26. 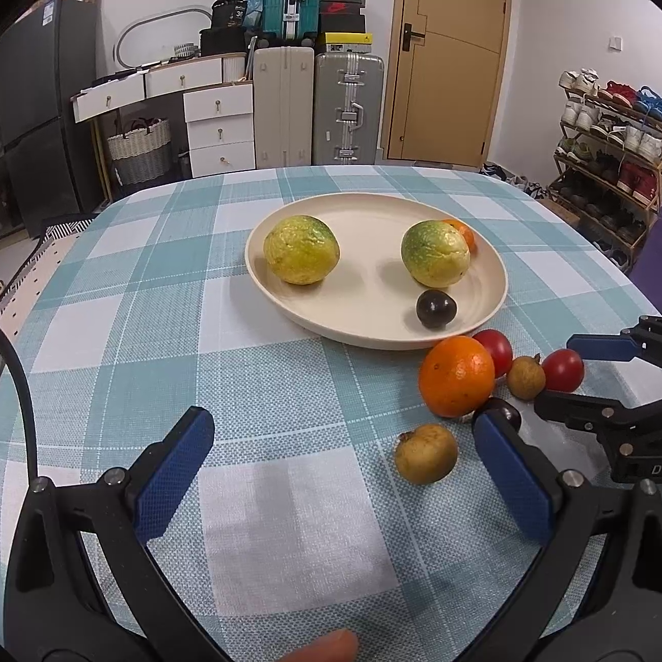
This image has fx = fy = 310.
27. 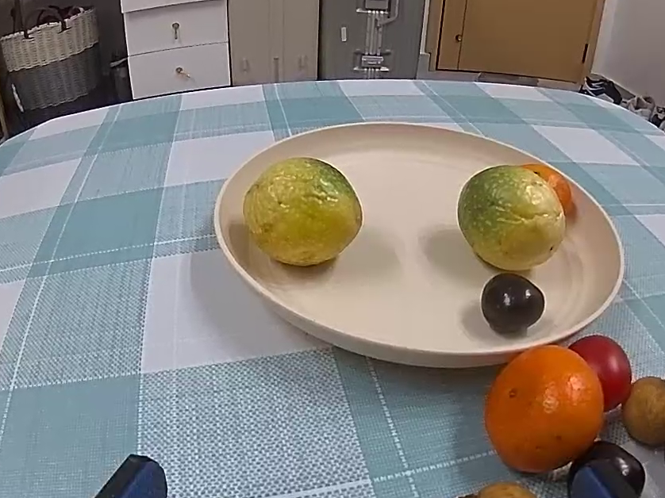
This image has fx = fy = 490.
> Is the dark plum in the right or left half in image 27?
Right.
